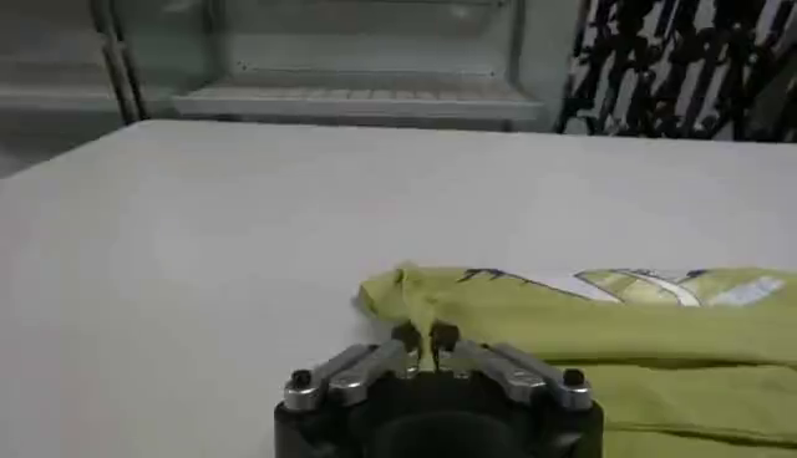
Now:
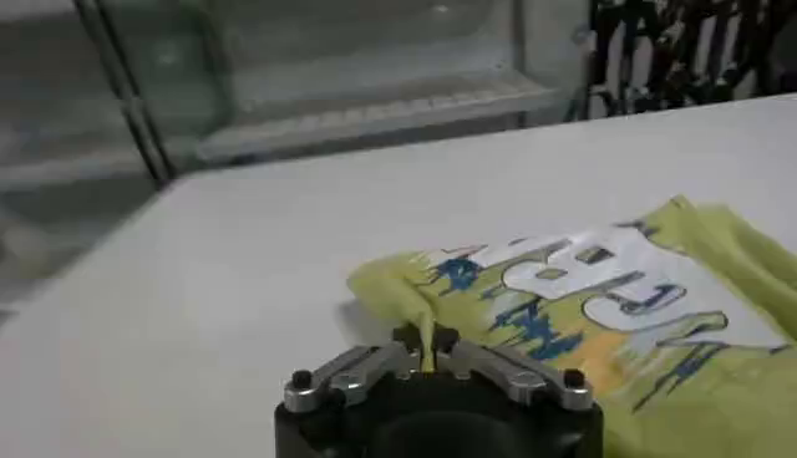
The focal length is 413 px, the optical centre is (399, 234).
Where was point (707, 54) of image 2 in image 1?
[690, 97]
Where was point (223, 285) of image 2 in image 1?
[141, 227]
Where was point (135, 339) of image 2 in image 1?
[34, 262]
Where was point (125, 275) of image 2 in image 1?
[49, 203]
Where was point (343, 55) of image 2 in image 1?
[341, 35]
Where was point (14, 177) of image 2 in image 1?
out of view
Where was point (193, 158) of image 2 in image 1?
[171, 110]
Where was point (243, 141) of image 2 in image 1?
[224, 102]
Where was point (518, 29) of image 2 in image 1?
[517, 40]
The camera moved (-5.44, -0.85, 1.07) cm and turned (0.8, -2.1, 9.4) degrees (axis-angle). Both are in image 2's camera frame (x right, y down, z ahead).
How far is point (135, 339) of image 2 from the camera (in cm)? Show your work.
Match in image 1: (34, 262)
Lens distortion: small
Without the rotation = (34, 262) rotated by (-0.8, 2.1, -9.4) degrees = (69, 323)
Parallax in x = 69 - 135 = -66 px
Pixels from centre = 69 - 399 = -330 px
Depth = (focal length * move right - pixels from centre * move ahead) / parallax = (413 * (-5.44) - (-330) * 1.07) / (-66) = (-2246.72 - (-353.1)) / (-66) = -1893.62 / (-66) = 28.7 cm
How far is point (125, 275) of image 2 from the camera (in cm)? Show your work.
Match in image 1: (49, 203)
Lens distortion: small
Without the rotation = (49, 203) rotated by (-0.8, 2.1, -9.4) degrees = (74, 264)
Parallax in x = 74 - 125 = -51 px
Pixels from centre = 74 - 399 = -325 px
Depth = (focal length * move right - pixels from centre * move ahead) / parallax = (413 * (-5.44) - (-325) * 1.07) / (-51) = (-2246.72 - (-347.75)) / (-51) = -1898.97 / (-51) = 37.2 cm
